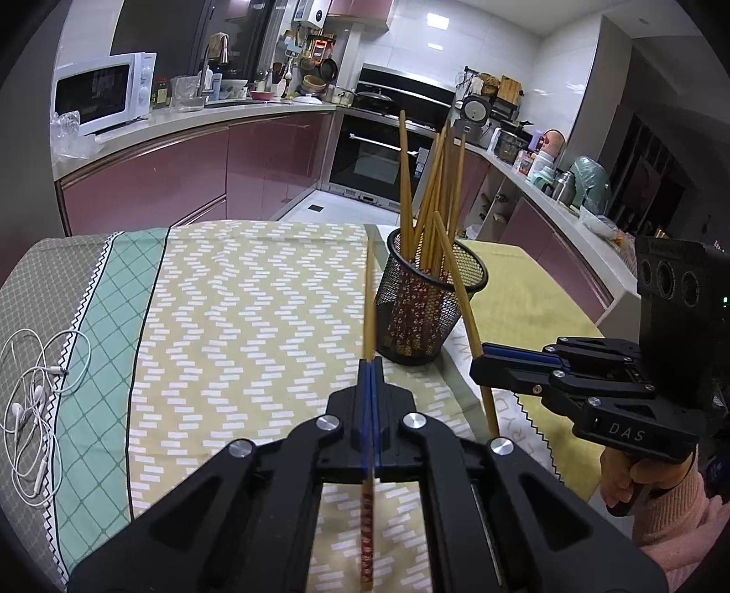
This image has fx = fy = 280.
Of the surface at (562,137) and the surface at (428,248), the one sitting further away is the surface at (562,137).
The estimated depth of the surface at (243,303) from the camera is 0.26 m.
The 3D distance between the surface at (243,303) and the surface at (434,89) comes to 2.70 m.
